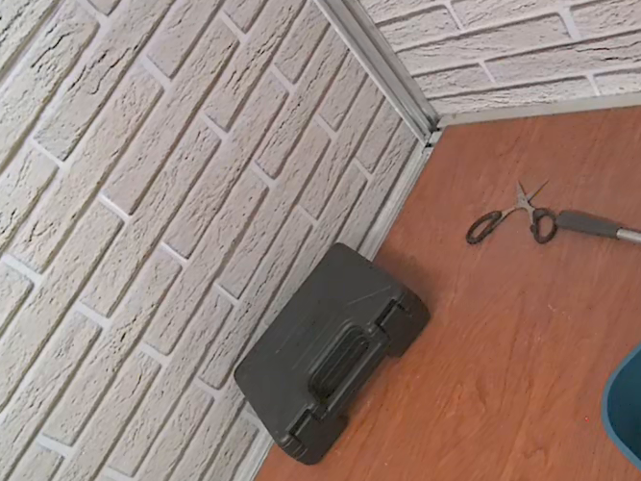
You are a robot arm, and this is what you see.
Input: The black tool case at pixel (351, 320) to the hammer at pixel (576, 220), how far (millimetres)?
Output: 283 mm
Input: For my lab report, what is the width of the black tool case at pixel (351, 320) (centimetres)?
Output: 23.3 cm
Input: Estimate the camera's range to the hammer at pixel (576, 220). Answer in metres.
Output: 0.702 m
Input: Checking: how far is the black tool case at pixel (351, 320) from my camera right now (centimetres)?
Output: 80.5 cm
